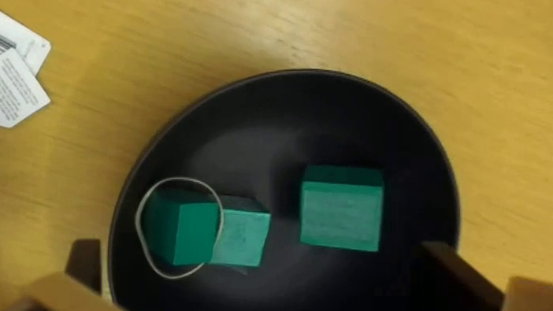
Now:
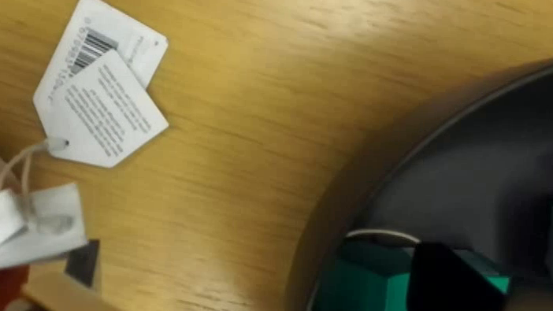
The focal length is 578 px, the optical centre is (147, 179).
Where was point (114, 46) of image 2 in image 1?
[14, 45]
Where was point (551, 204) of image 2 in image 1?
[304, 169]
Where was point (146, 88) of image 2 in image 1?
[35, 75]
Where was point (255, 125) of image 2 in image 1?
[109, 105]
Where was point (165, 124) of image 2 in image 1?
[47, 101]
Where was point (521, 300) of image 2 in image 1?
on the gripper
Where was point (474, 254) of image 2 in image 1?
[253, 200]
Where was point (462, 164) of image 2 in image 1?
[245, 140]
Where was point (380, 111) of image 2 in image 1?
[193, 101]
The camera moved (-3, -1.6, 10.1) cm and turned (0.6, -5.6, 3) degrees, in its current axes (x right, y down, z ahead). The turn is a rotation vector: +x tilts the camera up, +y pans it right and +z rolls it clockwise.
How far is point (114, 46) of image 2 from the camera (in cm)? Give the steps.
In image 1: (14, 45)
Lens distortion: small
Without the rotation = (14, 45) rotated by (-0.6, 5.6, -3) degrees = (66, 59)
Shift in x = 66 - 114 = -48 px
Pixels from centre = 66 - 147 = -81 px
Depth = (focal length · move right - pixels from centre · move ahead) / shift = (578 · (-3) - (-81) · 10.1) / (-48) = (-1734 - (-818.1)) / (-48) = -915.9 / (-48) = 19.1 cm
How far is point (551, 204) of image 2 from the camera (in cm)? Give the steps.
In image 1: (304, 169)
Lens distortion: small
Without the rotation = (304, 169) rotated by (-0.6, 5.6, -3) degrees = (366, 165)
Shift in x = 366 - 551 = -185 px
Pixels from centre = 366 - 147 = 219 px
Depth = (focal length · move right - pixels from centre · move ahead) / shift = (578 · (-3) - 219 · 10.1) / (-185) = (-1734 - 2211.9) / (-185) = -3945.9 / (-185) = 21.3 cm
